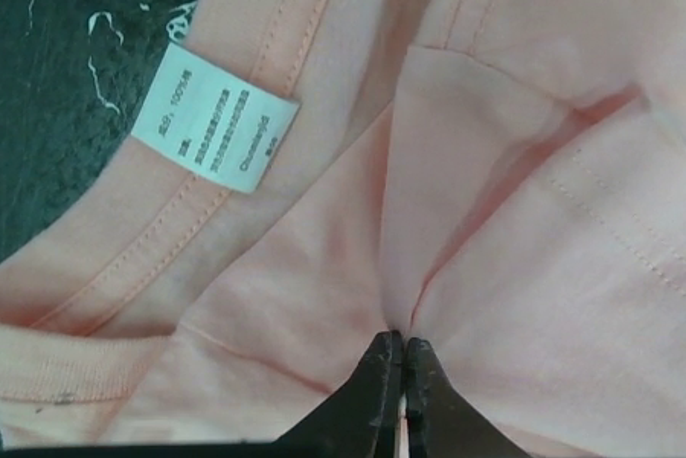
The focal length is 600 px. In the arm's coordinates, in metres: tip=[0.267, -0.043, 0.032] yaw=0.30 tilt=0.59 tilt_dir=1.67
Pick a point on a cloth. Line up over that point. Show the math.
Cloth: pixel (589, 153)
Going straight down, the gripper lands at: (406, 357)
Error right in the image ≈ 0.045 m
Error up in the image ≈ 0.050 m
Image right, in the arm's axes = (cos(yaw), sin(yaw)) = (cos(0.30), sin(0.30)) = (0.955, 0.296)
Image up, in the arm's axes = (-sin(yaw), cos(yaw)) = (-0.296, 0.955)
Move = error right × image right + error up × image up = 0.045 × (0.955, 0.296) + 0.050 × (-0.296, 0.955) = (0.028, 0.061) m
Target = tip + move = (0.267, -0.043) + (0.028, 0.061) = (0.295, 0.018) m
Length of the move = √(0.028² + 0.061²) = 0.067 m
Lined up already (within 0.02 m)? 0.067 ≥ 0.02, so no
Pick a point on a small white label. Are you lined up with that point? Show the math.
Small white label: pixel (214, 122)
Going straight down, the gripper lands at: (406, 357)
Error right in the image ≈ -0.042 m
Error up in the image ≈ 0.056 m
Image right, in the arm's axes = (cos(yaw), sin(yaw)) = (cos(0.30), sin(0.30)) = (0.955, 0.296)
Image up, in the arm's axes = (-sin(yaw), cos(yaw)) = (-0.296, 0.955)
Move = error right × image right + error up × image up = -0.042 × (0.955, 0.296) + 0.056 × (-0.296, 0.955) = (-0.057, 0.041) m
Target = tip + move = (0.267, -0.043) + (-0.057, 0.041) = (0.210, -0.002) m
Length of the move = √((-0.057)² + 0.041²) = 0.070 m
Lined up (within 0.02 m)? 0.070 ≥ 0.02, so no
